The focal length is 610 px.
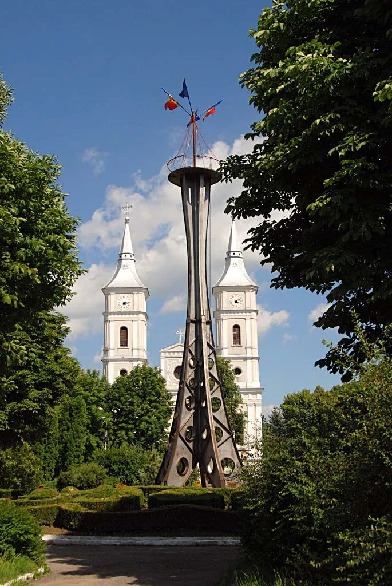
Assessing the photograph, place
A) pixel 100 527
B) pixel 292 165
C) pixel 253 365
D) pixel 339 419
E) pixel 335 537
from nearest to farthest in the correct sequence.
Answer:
pixel 335 537, pixel 339 419, pixel 292 165, pixel 100 527, pixel 253 365

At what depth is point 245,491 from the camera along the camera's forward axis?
375 inches

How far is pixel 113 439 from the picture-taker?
4994cm

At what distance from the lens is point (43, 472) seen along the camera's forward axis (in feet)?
115

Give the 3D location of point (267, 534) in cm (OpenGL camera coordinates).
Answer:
(101, -342, -864)

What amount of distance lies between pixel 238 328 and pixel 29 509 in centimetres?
5181

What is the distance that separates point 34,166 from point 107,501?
1182 centimetres

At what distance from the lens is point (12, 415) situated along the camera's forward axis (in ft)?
80.6

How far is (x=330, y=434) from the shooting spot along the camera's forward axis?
7.71 metres

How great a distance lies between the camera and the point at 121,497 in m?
19.4

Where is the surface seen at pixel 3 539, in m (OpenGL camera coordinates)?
(-3.09, -3.97, -9.80)

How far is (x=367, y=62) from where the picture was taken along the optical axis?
8.49 meters

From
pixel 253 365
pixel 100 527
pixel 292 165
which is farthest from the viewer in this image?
pixel 253 365

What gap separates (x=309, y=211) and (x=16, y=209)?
196 inches

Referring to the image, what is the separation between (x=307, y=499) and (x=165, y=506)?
1180cm

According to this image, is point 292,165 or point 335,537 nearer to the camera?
point 335,537

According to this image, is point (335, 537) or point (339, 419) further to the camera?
point (339, 419)

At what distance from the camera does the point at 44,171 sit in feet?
38.9

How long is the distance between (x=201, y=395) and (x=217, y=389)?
0.71 meters

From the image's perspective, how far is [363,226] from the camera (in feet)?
26.5

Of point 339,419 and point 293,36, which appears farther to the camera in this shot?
point 293,36

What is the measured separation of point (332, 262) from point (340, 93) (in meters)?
2.47

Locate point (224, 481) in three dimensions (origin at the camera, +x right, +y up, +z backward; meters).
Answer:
(0.96, -6.46, -20.89)
